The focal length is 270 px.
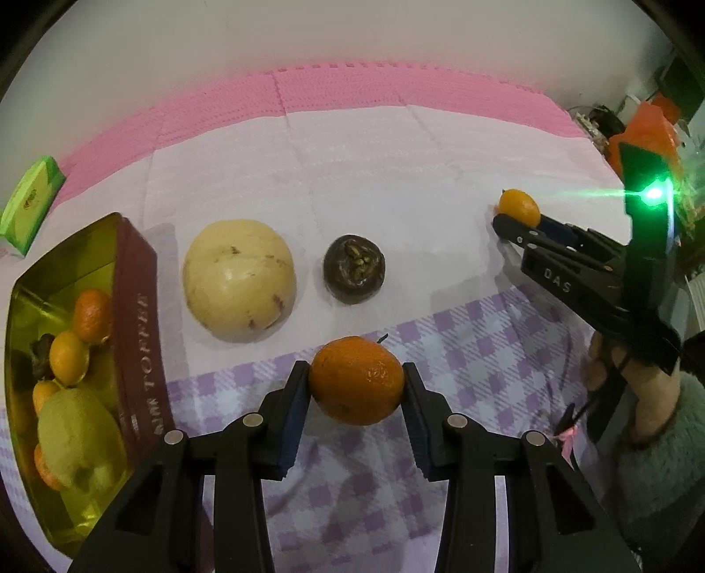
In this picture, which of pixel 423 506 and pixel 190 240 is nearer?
pixel 423 506

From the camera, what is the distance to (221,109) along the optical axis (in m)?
0.232

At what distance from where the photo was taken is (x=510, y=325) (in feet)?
0.549

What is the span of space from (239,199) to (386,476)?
21.1cm

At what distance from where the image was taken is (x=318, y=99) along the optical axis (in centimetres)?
24.7

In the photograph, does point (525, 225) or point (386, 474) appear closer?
point (386, 474)

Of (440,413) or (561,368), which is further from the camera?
(561,368)

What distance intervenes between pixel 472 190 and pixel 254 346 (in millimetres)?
214

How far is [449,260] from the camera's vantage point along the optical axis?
0.182m

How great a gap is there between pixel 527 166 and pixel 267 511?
400 millimetres

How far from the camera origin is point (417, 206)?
0.197 metres

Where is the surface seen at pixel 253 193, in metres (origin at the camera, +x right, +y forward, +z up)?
(-0.077, 0.187, 0.080)

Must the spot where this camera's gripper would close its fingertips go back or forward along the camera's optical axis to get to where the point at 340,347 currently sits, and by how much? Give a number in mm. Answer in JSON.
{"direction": "back", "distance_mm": 31}

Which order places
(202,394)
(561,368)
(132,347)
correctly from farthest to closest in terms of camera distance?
(561,368) > (202,394) > (132,347)

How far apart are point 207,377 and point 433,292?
0.490 feet

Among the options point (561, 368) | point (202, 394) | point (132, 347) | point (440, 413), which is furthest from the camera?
point (561, 368)

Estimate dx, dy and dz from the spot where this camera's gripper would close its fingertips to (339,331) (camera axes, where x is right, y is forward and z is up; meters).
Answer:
(-0.008, 0.025, 0.016)

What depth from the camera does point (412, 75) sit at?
0.298 metres

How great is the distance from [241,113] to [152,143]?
11.1cm

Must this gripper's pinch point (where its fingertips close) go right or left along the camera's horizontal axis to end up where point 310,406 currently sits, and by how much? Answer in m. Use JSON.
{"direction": "left", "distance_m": 0.023}

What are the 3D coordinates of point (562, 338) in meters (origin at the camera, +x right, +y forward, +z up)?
(0.167, 0.167, -0.032)

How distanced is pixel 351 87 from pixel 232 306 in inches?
12.33

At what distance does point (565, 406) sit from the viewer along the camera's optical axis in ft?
0.481

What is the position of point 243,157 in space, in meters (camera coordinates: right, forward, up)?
(-0.097, 0.202, 0.124)

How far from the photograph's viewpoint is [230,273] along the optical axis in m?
0.114

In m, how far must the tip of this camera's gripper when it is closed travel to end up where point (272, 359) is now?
0.047

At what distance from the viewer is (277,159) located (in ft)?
0.666
